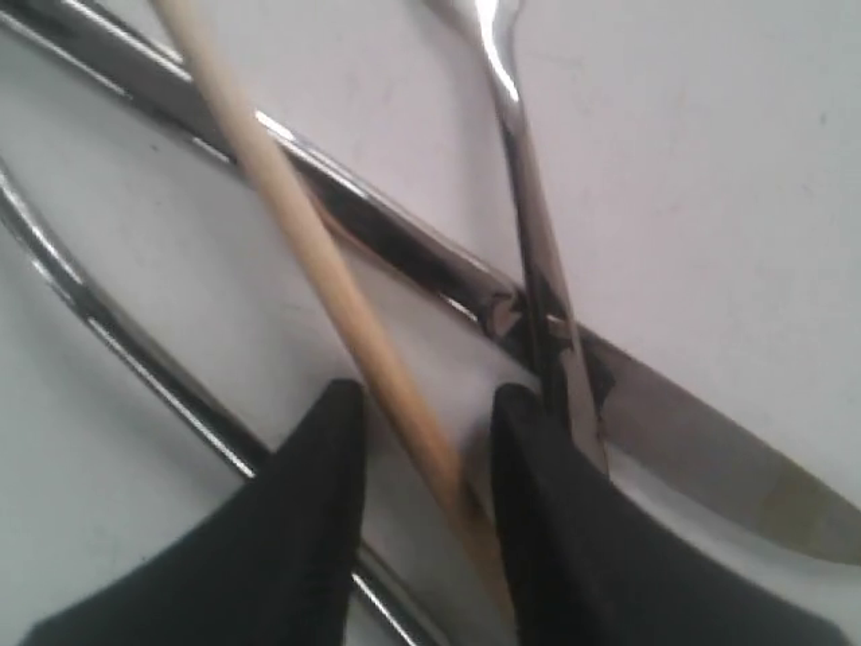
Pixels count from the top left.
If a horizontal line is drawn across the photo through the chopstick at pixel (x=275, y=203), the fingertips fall below it.
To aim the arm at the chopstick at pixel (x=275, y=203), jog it 2.6 cm to the left and 4.7 cm up.
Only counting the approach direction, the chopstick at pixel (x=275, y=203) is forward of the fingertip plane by 1.1 cm.
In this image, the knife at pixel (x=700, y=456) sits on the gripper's right.
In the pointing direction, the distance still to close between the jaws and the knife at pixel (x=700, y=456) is 0.6 cm.
